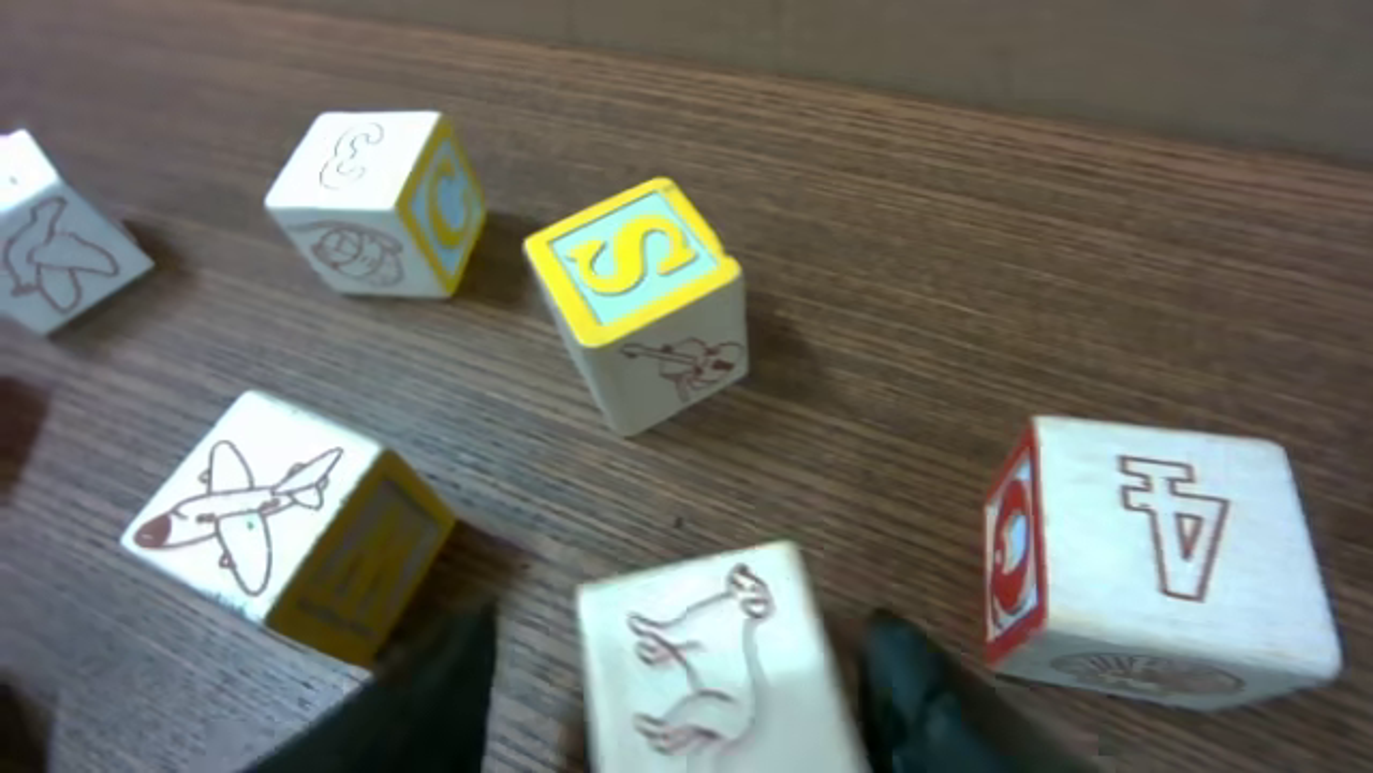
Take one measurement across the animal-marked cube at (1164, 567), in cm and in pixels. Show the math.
Real size ≈ 3.8 cm
Opposite edges: (1150, 699), (1179, 433)
Apparent size = √((1179 − 1150)² + (699 − 433)²) = 268 px
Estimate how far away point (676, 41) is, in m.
0.195
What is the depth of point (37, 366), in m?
0.164
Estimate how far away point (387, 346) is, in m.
0.155
